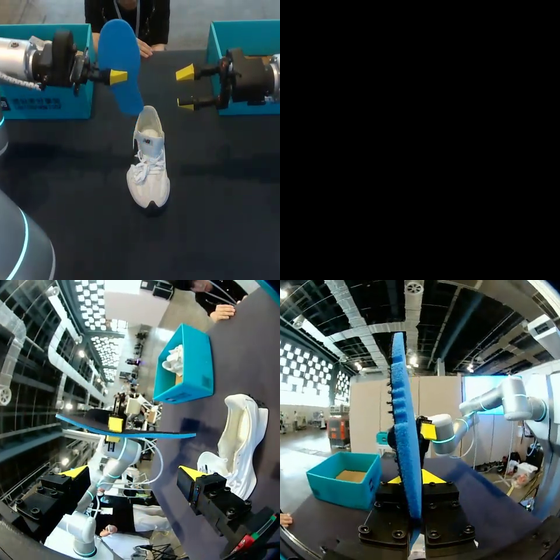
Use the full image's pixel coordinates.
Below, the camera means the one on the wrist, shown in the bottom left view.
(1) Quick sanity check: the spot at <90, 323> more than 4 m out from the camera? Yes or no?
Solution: yes
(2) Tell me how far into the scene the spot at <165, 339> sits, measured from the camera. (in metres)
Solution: 3.48 m
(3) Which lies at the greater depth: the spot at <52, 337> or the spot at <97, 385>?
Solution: the spot at <97, 385>
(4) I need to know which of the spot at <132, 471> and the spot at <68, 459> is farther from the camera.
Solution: the spot at <68, 459>
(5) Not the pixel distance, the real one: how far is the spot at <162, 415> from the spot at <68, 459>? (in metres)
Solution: 7.32 m
